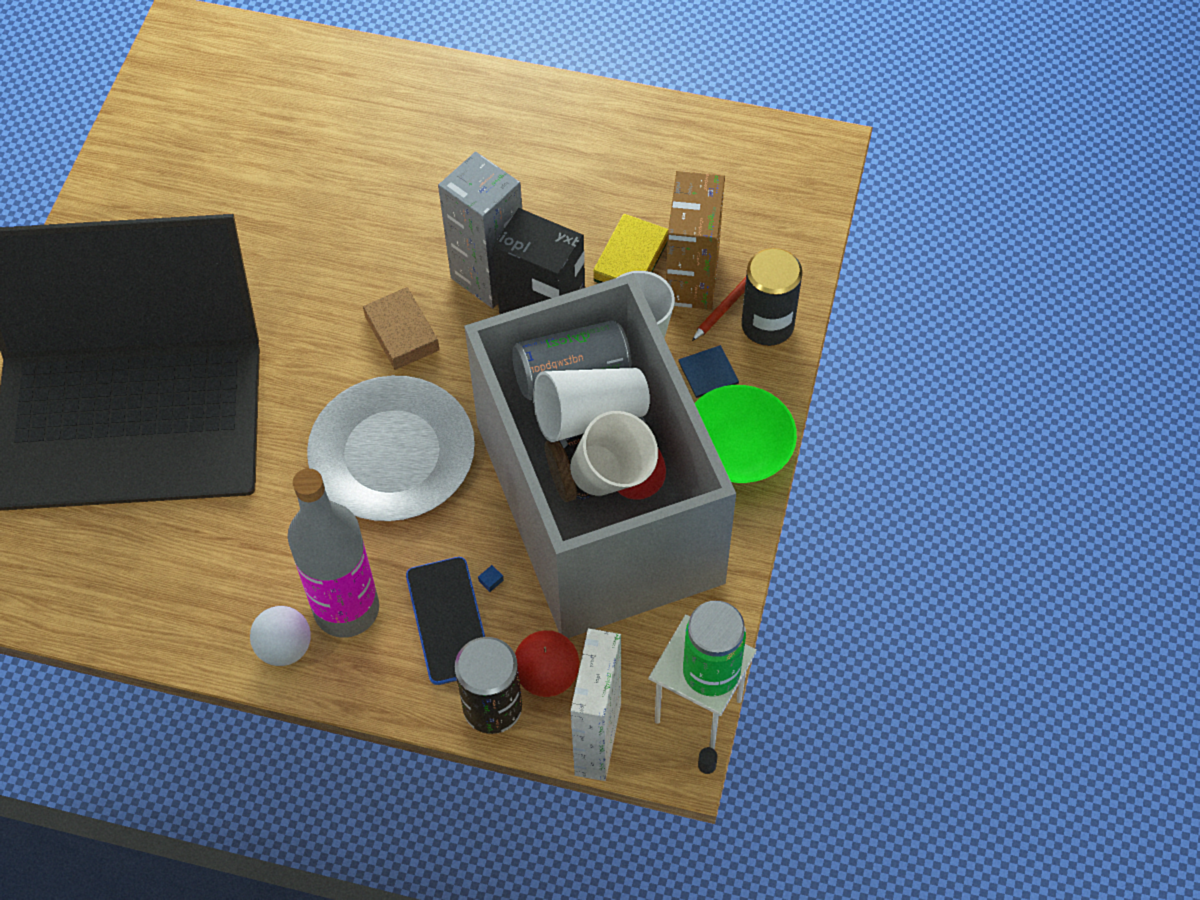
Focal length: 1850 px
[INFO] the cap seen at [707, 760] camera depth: 2.0 m
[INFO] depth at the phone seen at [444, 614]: 2.1 m
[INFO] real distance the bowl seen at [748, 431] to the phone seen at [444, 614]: 0.4 m
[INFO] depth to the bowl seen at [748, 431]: 2.2 m
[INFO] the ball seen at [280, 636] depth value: 2.0 m
